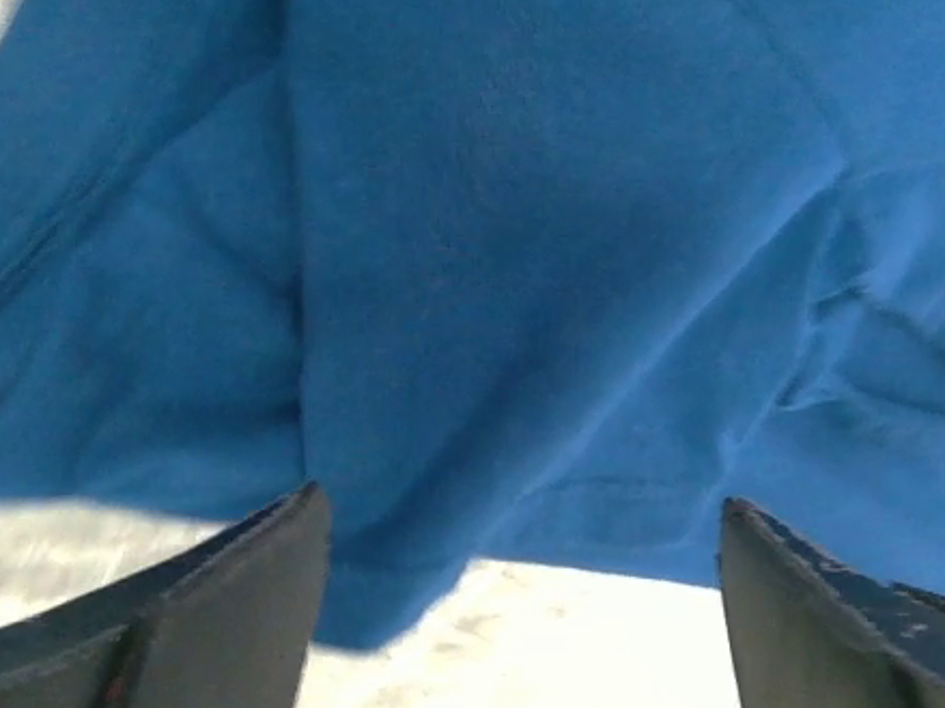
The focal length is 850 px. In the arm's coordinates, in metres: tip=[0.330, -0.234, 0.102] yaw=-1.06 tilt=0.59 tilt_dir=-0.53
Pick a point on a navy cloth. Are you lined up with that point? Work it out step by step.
Navy cloth: at (545, 222)
Where the gripper would land: (372, 327)
Gap right in the picture ≈ 0.048 m
Gap up in the picture ≈ 0.018 m
Picture right, in the arm's axes = (cos(yaw), sin(yaw)) = (cos(-1.06), sin(-1.06)) = (0.489, -0.872)
Picture up, in the arm's axes = (-sin(yaw), cos(yaw)) = (0.872, 0.489)
Move = gap right * picture right + gap up * picture up = 0.048 * (0.489, -0.872) + 0.018 * (0.872, 0.489) = (0.039, -0.033) m
New position = tip + move = (0.330, -0.234) + (0.039, -0.033) = (0.369, -0.267) m
Distance to move = sqrt(0.039^2 + (-0.033)^2) = 0.051 m
Lined up (within 0.02 m)? 0.051 >= 0.02, so no
